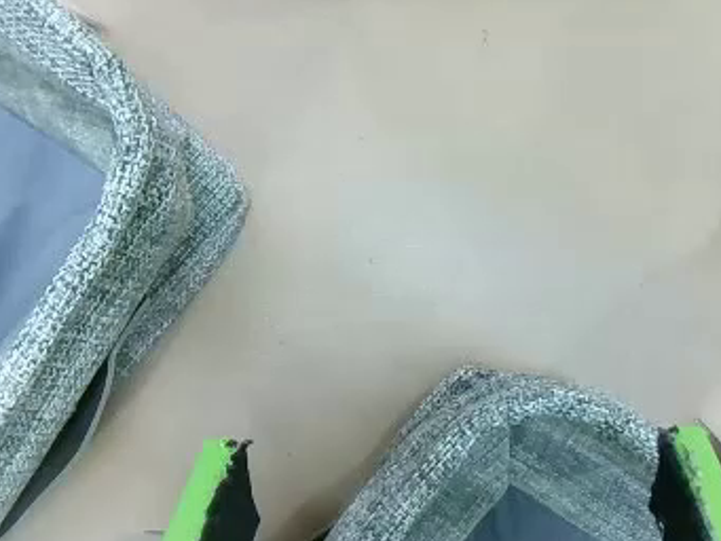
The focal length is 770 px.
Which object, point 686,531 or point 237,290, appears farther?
point 237,290

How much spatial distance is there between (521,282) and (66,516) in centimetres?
18.6

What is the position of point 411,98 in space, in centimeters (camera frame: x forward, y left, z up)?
(27.4, -1.8, 6.3)

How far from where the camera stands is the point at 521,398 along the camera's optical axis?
0.18 metres

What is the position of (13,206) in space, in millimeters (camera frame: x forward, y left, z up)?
(261, 128, 22)

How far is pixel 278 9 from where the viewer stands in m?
0.28

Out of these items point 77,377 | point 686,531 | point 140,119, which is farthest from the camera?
point 77,377

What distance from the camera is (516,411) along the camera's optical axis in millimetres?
177

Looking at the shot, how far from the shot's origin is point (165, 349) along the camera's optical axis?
261 mm

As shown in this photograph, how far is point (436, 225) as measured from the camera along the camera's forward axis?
0.27 metres

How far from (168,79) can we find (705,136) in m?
0.21

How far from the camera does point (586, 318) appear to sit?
269mm

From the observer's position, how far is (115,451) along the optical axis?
0.844 feet

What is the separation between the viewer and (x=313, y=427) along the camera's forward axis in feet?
0.85

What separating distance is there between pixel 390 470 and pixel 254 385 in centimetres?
8.8

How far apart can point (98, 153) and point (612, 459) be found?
0.673ft

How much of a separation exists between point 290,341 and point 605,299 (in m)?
0.12

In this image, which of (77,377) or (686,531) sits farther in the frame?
(77,377)

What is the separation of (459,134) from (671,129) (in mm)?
86

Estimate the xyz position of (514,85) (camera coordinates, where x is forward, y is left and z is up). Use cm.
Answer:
(27.6, -5.7, 7.0)

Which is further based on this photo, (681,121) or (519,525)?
(681,121)

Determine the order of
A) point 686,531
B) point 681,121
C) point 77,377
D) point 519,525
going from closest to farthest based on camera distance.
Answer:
point 686,531
point 77,377
point 519,525
point 681,121

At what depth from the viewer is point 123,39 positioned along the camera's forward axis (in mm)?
271
